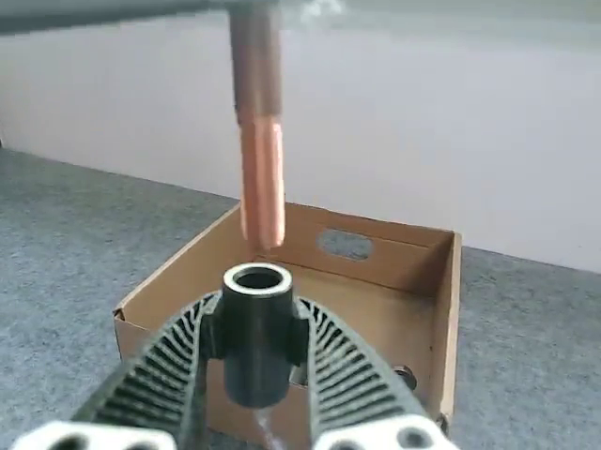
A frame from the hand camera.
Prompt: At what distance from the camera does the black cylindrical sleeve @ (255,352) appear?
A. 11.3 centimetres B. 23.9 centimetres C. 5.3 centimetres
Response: A

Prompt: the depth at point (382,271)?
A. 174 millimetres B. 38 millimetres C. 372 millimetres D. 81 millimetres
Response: C

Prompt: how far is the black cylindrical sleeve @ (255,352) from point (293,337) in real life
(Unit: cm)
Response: 1.1 centimetres

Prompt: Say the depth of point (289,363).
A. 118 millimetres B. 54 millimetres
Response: A

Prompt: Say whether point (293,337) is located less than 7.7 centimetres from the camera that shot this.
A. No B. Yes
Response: A

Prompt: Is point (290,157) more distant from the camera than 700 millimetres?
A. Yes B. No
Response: B

